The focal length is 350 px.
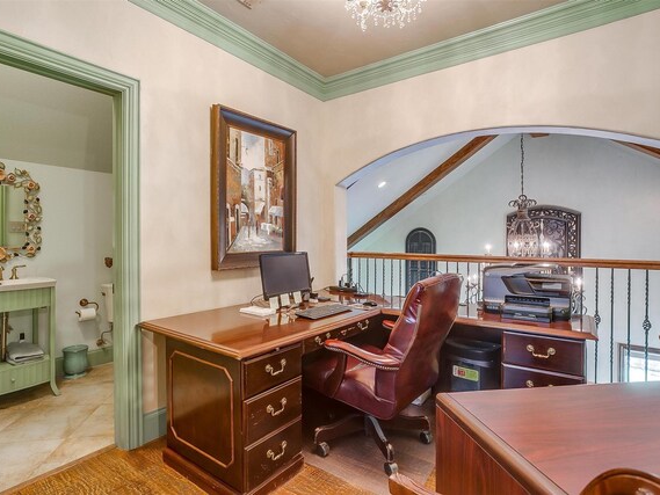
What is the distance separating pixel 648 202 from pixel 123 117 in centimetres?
760

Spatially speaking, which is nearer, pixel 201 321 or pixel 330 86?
pixel 201 321

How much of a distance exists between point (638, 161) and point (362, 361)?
273 inches

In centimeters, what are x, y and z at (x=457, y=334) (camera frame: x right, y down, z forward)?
(109, 74, 304)

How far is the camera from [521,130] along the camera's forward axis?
9.19ft

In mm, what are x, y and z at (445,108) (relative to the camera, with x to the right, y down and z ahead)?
(965, -1162, 2959)

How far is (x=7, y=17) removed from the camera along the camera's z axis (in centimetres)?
168

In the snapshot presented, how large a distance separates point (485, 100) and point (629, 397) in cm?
245

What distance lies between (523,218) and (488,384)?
11.5 feet

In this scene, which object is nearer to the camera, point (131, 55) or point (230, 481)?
point (230, 481)

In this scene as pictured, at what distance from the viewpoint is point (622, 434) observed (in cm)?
78

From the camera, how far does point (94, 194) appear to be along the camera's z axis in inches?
140

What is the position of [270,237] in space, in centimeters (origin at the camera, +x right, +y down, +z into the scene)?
(-50, -9, 299)

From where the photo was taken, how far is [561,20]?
2504 mm

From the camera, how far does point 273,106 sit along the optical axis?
3068 millimetres

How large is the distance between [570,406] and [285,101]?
303cm

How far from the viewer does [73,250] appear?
11.2ft

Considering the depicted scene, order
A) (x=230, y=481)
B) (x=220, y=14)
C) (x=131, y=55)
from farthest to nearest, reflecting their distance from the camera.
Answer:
(x=220, y=14) → (x=131, y=55) → (x=230, y=481)

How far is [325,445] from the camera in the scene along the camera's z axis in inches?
85.8

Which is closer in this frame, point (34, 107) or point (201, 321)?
point (201, 321)

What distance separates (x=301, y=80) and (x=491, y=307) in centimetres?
259

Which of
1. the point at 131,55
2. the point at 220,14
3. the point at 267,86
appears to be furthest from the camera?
the point at 267,86

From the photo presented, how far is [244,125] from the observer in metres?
2.73
